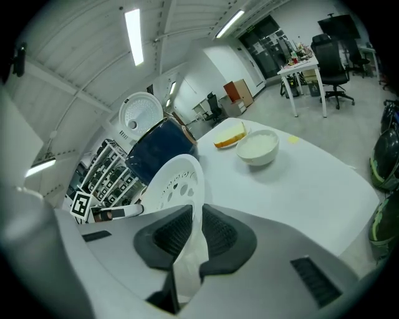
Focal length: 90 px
Input: Looking at this photo, what's the depth of the spot at pixel (212, 197)? Report lengths in m. Round it.
Output: 0.2
Input: Find the depth of the spot at pixel (176, 87). Report lengths in m. Round it.
Output: 4.2
Input: Could you estimate how far the spot at pixel (226, 89) is from the camera? Report lengths in m. Round it.
Output: 2.6
